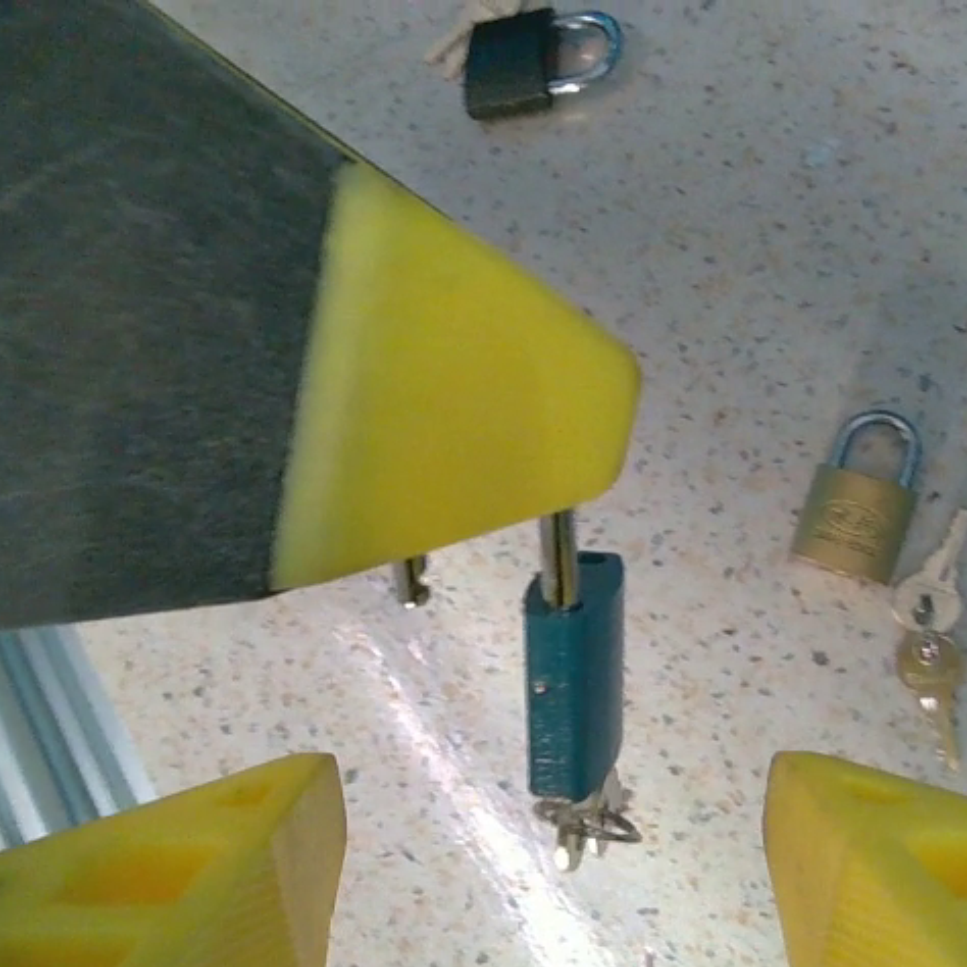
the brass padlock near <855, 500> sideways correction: Right 74 millimeters.
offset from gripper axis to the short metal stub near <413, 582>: Left 16 millimeters and up 24 millimeters.
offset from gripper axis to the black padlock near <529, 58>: Left 6 millimeters and up 86 millimeters.
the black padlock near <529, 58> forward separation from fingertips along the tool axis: 213 millimeters.
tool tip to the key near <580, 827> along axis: 6 millimeters.
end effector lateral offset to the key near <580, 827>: Right 4 millimeters.
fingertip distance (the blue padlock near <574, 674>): 15 millimeters.
